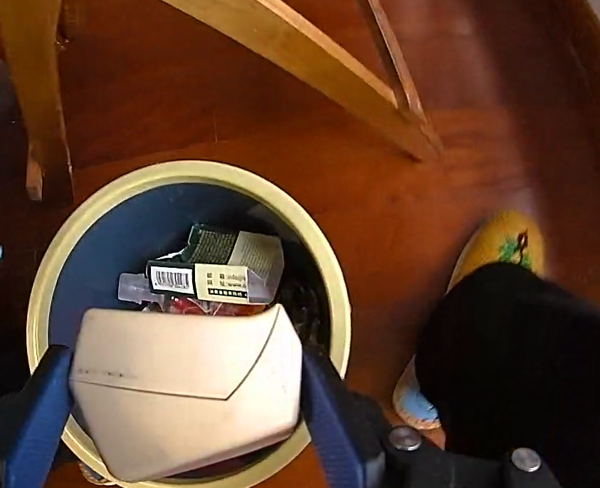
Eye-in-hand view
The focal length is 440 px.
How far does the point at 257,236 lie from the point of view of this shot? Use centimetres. 38.5 centimetres.
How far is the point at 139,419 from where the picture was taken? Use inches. 3.8 inches.
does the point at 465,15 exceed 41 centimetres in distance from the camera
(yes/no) Yes.
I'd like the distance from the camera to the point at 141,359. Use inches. 4.0 inches.
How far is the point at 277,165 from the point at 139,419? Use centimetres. 48.8 centimetres.
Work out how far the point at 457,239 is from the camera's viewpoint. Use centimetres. 52.0 centimetres.
